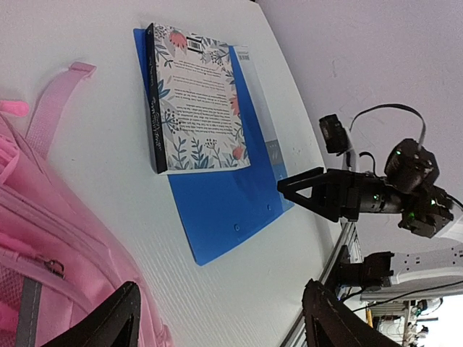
- What's the remaining forward stroke to the bag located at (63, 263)? Round it.
- Around 2 inches forward.
- Work out how much the end effector should move sideways and vertically to point at the pink strap located at (53, 99). Round it.
- Shift 7 inches left and 3 inches up.
- Along the gripper's pointing direction, would the pink strap located at (53, 99) lie beyond a 10 inches advance? Write 1 for yes and 0 for no.
- 0
- Does the bag appear on the left or right relative to the tool tip?
- Left, that's it.
- What advance is still needed to bring the fingertips level with the book located at (197, 131)? Round it.
- Approximately 9 inches.
